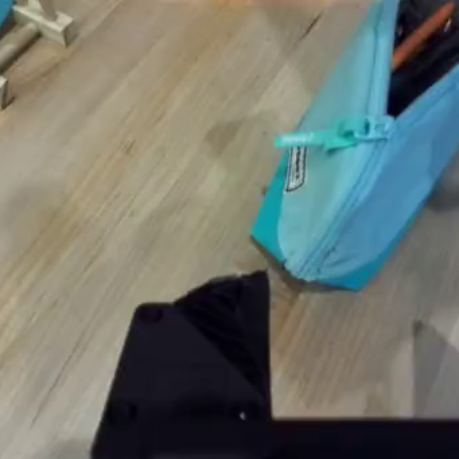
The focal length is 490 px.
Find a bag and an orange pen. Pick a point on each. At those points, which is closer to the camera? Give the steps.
Bag: pixel (364, 160), depth ≈ 22.8 cm
Orange pen: pixel (412, 45), depth ≈ 32.2 cm
Comparison: 22.8 < 32.2
Closer to the camera: bag
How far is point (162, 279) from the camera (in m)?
0.292
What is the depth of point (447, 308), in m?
0.299
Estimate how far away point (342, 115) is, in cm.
24.8
